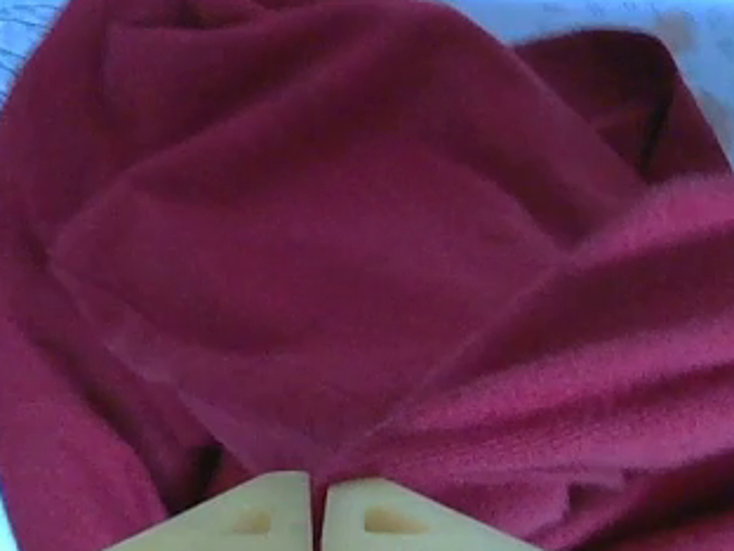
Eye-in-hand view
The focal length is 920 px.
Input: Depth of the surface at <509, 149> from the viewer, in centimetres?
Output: Approximately 26.3 centimetres
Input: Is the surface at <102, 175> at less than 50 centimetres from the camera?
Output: Yes
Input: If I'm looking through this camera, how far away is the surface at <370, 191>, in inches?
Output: Approximately 10.0 inches
